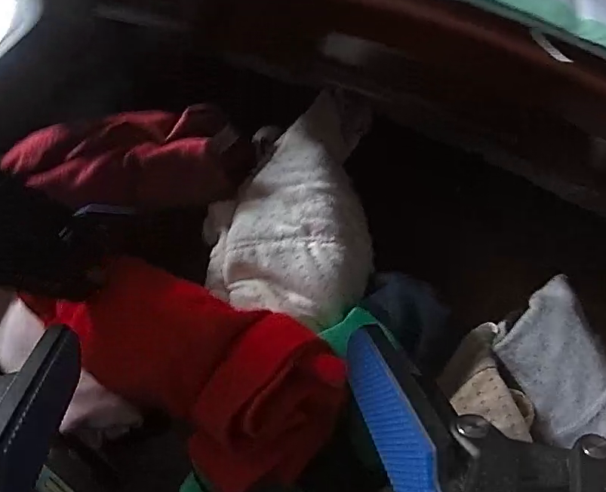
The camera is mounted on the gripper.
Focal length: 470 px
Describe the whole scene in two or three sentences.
Rolled and crumpled fabric items in red, white, green, beige and grey lie in a dim space that looks like an open drawer. Two gripper fingers, one with a blue ridged pad, reach in from the bottom of the view. A dark reddish-brown edge runs across the top.
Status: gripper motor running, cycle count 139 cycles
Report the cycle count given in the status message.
139 cycles
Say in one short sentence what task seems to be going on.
The gripper seems to be sorting or picking up pieces of fabric.
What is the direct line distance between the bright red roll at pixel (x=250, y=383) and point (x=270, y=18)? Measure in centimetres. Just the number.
12.3
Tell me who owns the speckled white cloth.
Can't tell from the photo.
